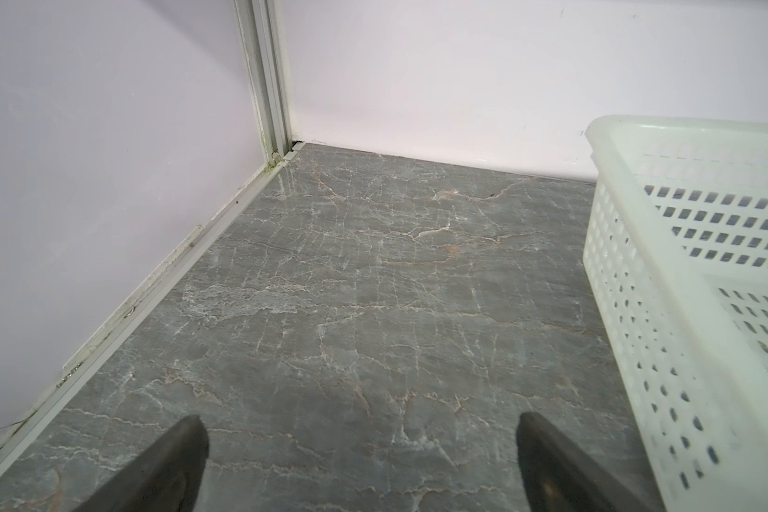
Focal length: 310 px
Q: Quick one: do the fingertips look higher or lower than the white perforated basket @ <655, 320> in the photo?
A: lower
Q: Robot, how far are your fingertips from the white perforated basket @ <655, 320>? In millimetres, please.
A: 158 millimeters
